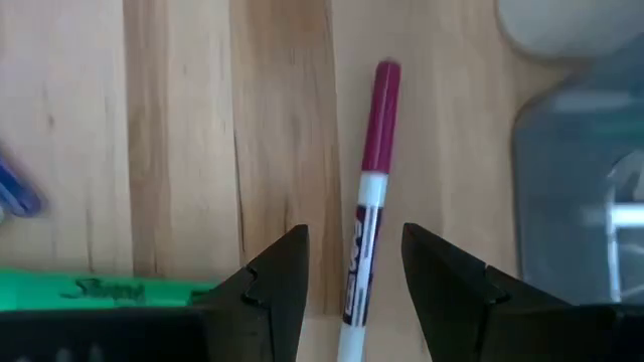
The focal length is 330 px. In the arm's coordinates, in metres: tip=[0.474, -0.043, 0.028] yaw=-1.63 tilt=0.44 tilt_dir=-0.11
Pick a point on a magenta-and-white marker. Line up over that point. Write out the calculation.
Magenta-and-white marker: pixel (376, 159)
Spot straight below the gripper: (351, 231)
Offset right in the image ≈ 0.010 m
Offset up in the image ≈ 0.030 m
Image right, in the arm's axes = (cos(yaw), sin(yaw)) = (cos(-1.63), sin(-1.63)) = (-0.059, -0.998)
Image up, in the arm's axes = (-sin(yaw), cos(yaw)) = (0.998, -0.059)
Move = offset right × image right + offset up × image up = 0.010 × (-0.059, -0.998) + 0.030 × (0.998, -0.059) = (0.029, -0.012) m
New position = tip + move = (0.474, -0.043) + (0.029, -0.012) = (0.503, -0.055) m
Distance to move = √(0.029² + (-0.012)²) = 0.031 m
Already lined up (within 0.02 m)? 0.031 ≥ 0.02, so no
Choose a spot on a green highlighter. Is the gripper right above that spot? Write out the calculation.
Green highlighter: pixel (32, 291)
Spot straight below the gripper: (351, 231)
Offset right in the image ≈ -0.120 m
Offset up in the image ≈ -0.021 m
Image right, in the arm's axes = (cos(yaw), sin(yaw)) = (cos(-1.63), sin(-1.63)) = (-0.059, -0.998)
Image up, in the arm's axes = (-sin(yaw), cos(yaw)) = (0.998, -0.059)
Move = offset right × image right + offset up × image up = -0.120 × (-0.059, -0.998) + (-0.021) × (0.998, -0.059) = (-0.014, 0.121) m
New position = tip + move = (0.474, -0.043) + (-0.014, 0.121) = (0.460, 0.078) m
Distance to move = √((-0.014)² + 0.121²) = 0.122 m
Lined up (within 0.02 m)? 0.122 ≥ 0.02, so no
